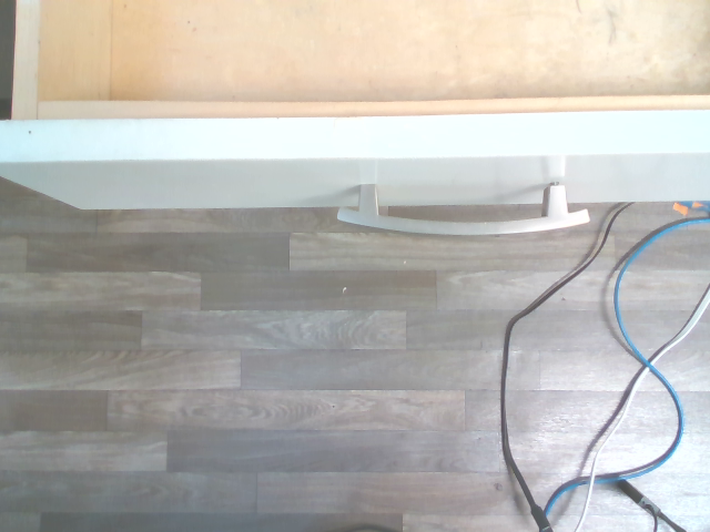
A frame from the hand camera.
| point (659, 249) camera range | 113 cm. |
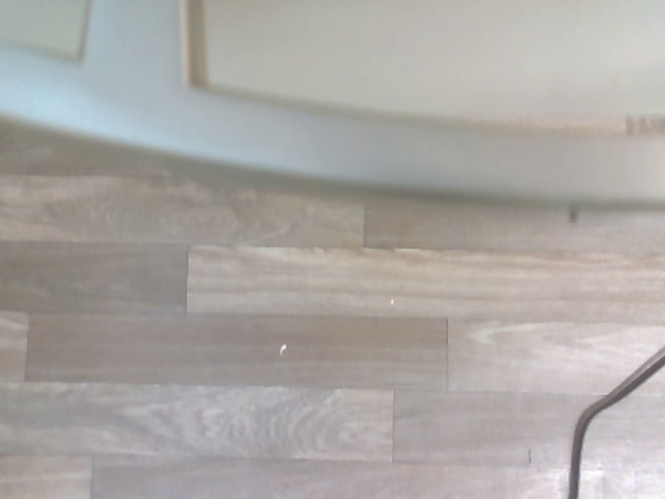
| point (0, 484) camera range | 86 cm. |
